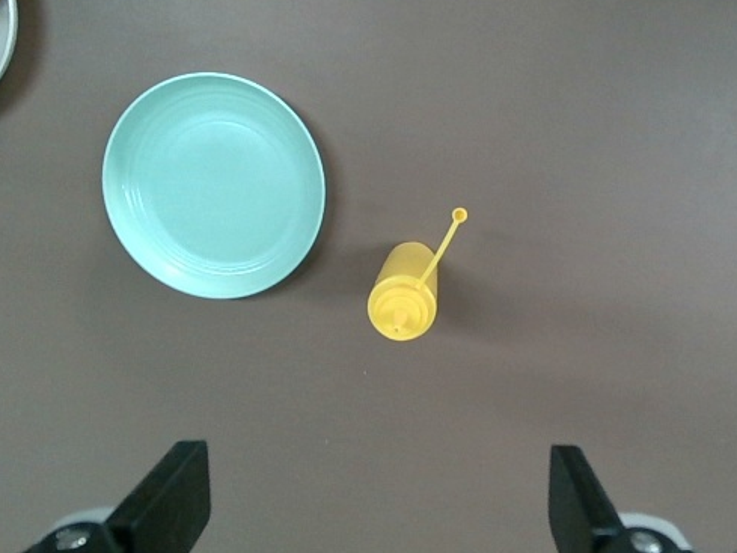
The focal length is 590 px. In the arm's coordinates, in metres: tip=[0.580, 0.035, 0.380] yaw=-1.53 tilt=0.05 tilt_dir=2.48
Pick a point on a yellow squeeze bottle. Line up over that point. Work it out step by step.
Yellow squeeze bottle: pixel (407, 284)
Going straight down, the gripper lands at: (414, 273)
Error right in the image ≈ -0.004 m
Error up in the image ≈ -0.004 m
Image right, in the arm's axes = (cos(yaw), sin(yaw)) = (cos(-1.53), sin(-1.53)) = (0.041, -0.999)
Image up, in the arm's axes = (-sin(yaw), cos(yaw)) = (0.999, 0.041)
Move = error right × image right + error up × image up = -0.004 × (0.041, -0.999) + (-0.004) × (0.999, 0.041) = (-0.004, 0.004) m
Goal = tip + move = (0.580, 0.035) + (-0.004, 0.004) = (0.576, 0.039) m
Length of the move = √((-0.004)² + 0.004²) = 0.006 m
Lined up to begin with (within 0.02 m)? 0.006 < 0.02, so yes
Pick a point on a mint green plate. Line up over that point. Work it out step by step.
Mint green plate: pixel (213, 166)
Going straight down, the gripper lands at: (414, 273)
Error right in the image ≈ -0.186 m
Error up in the image ≈ 0.078 m
Image right, in the arm's axes = (cos(yaw), sin(yaw)) = (cos(-1.53), sin(-1.53)) = (0.041, -0.999)
Image up, in the arm's axes = (-sin(yaw), cos(yaw)) = (0.999, 0.041)
Move = error right × image right + error up × image up = -0.186 × (0.041, -0.999) + 0.078 × (0.999, 0.041) = (0.070, 0.189) m
Goal = tip + move = (0.580, 0.035) + (0.070, 0.189) = (0.650, 0.224) m
Length of the move = √(0.070² + 0.189²) = 0.202 m
Lined up to begin with (within 0.02 m)? 0.202 ≥ 0.02, so no
